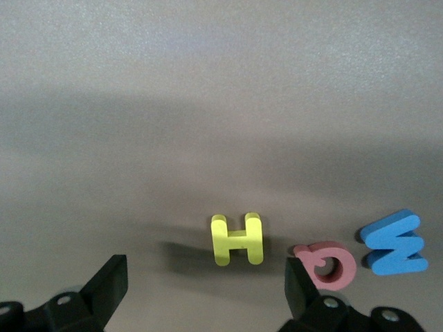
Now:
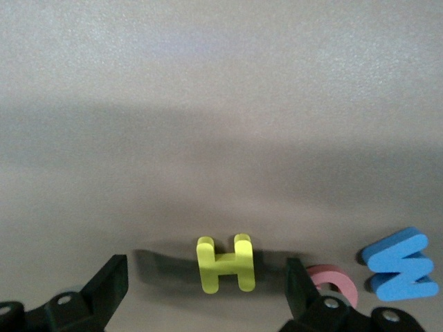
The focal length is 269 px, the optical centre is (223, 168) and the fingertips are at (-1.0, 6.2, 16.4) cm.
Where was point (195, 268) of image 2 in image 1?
[209, 243]
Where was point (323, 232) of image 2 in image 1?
[326, 213]
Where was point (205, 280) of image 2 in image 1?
[218, 254]
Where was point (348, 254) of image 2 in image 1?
[348, 233]
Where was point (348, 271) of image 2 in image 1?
[348, 247]
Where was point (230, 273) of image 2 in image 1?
[240, 247]
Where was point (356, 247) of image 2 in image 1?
[356, 226]
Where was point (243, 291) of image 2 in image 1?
[252, 264]
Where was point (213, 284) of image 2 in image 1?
[225, 257]
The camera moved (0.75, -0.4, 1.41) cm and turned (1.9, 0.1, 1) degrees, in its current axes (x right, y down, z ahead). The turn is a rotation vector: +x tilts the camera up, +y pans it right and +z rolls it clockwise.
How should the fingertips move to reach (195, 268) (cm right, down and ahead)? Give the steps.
Same point in image 1: (209, 243)
Lens distortion: small
Without the rotation = (209, 243) rotated by (-1.9, -0.1, -1) degrees = (210, 253)
Disparity in x = 210 - 195 = 15 px
Pixels from centre = 210 - 223 = -13 px
Depth = (focal length × move right - pixels from centre × move ahead) / disparity = (269 × 0.75 - (-13) × 1.41) / 15 = (201.75 - (-18.33)) / 15 = 220.08 / 15 = 14.7 cm
Right of the camera = (x - centre x) × depth / focal length = (195 - 223) × 14.7 / 269 = -1.5 cm
Down from the camera = (y - centre y) × depth / focal length = (268 - 168) × 14.7 / 269 = 5.5 cm
From the fingertips = (right, down, depth) - fingertips = (-1.5, 5.5, 14.7) - (-1.0, 6.2, 16.4) = (-0.5, -0.7, -1.7) cm
Between the fingers? yes
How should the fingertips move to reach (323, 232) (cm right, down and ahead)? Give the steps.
Same point in image 1: (326, 213)
Lens distortion: small
Without the rotation = (326, 213) rotated by (-1.9, -0.1, -1) degrees = (327, 220)
Disparity in y = 220 - 232 = -12 px
Pixels from centre = 220 - 168 = 52 px
Depth = (focal length × move down - pixels from centre × move ahead) / disparity = (269 × (-0.4) - 52 × 1.41) / (-12) = (-107.6 - 73.32) / (-12) = -180.92 / (-12) = 15.1 cm
Right of the camera = (x - centre x) × depth / focal length = (323 - 223) × 15.1 / 269 = 5.6 cm
Down from the camera = (y - centre y) × depth / focal length = (232 - 168) × 15.1 / 269 = 3.6 cm
From the fingertips = (right, down, depth) - fingertips = (5.6, 3.6, 15.1) - (-1.0, 6.2, 16.4) = (6.6, -2.6, -1.3) cm
Between the fingers? no
